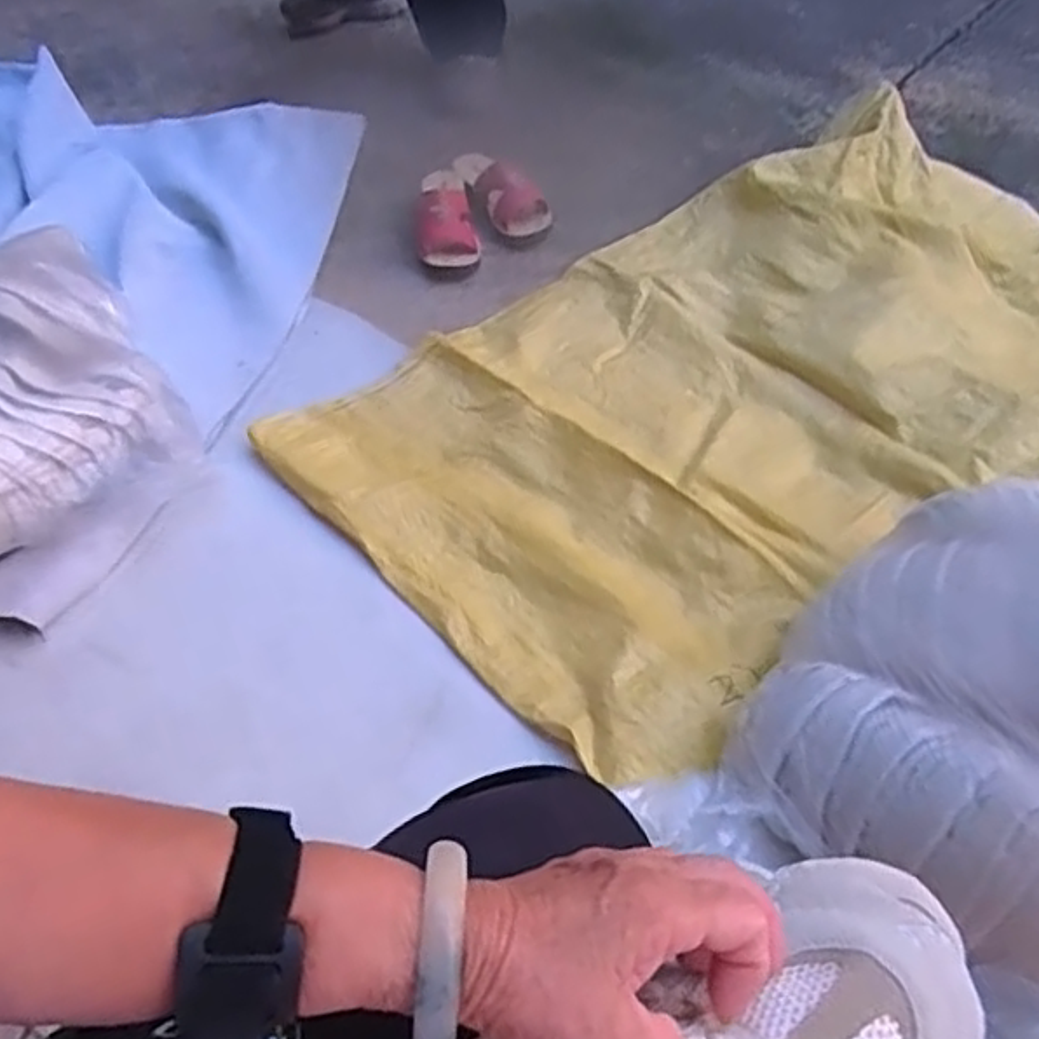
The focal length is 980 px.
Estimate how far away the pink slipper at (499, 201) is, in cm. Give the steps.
Edges: (476, 153), (534, 237)
Actual span across the line of sight ≈ 15.0 cm
Span in pixels = √((534 − 476)² + (237 − 153)²) = 102 px
Distance from the camera = focal length × actual span ÷ span in pixels = 980 × 15.0 ÷ 102 = 144.1 cm
